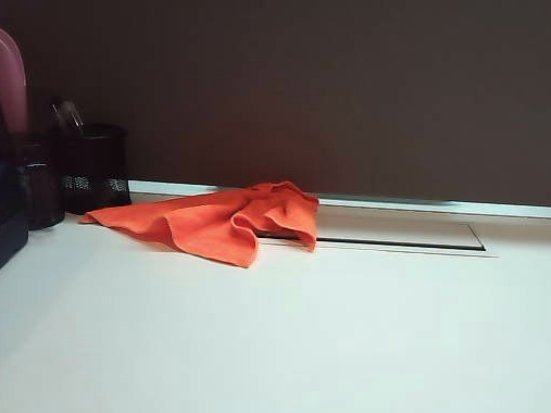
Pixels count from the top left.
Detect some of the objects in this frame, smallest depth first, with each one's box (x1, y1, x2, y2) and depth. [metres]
orange cloth: [80, 182, 318, 267], 0.588 m
black mesh pen holder: [54, 124, 132, 214], 0.605 m

